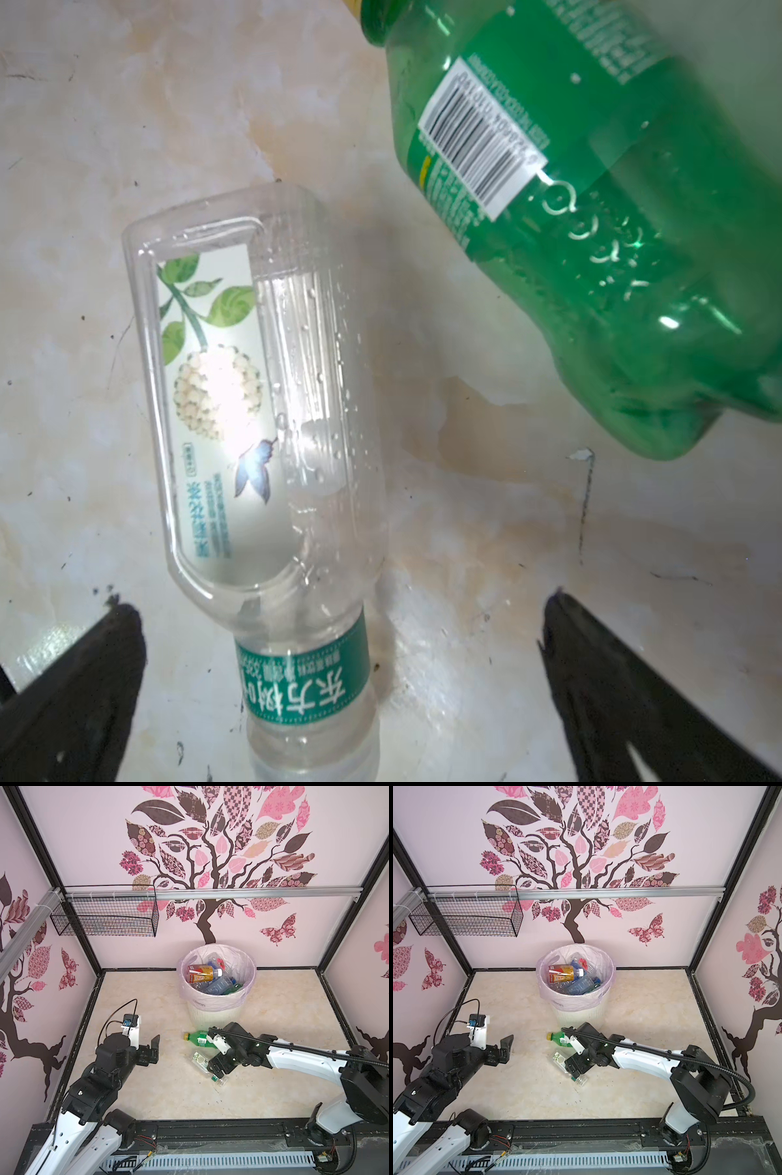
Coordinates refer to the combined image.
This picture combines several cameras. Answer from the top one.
(1) Say whether the surface at (613, 388) is located less than 20 centimeters from the camera that shot this. (yes/no)
Solution: Yes.
(2) Which one is farther, camera-wise: the surface at (662, 139) or the surface at (280, 171)?
Solution: Looks like the surface at (280, 171).
(3) the depth at the surface at (428, 452)? (Unit: cm)
Solution: 15.7 centimeters or so.
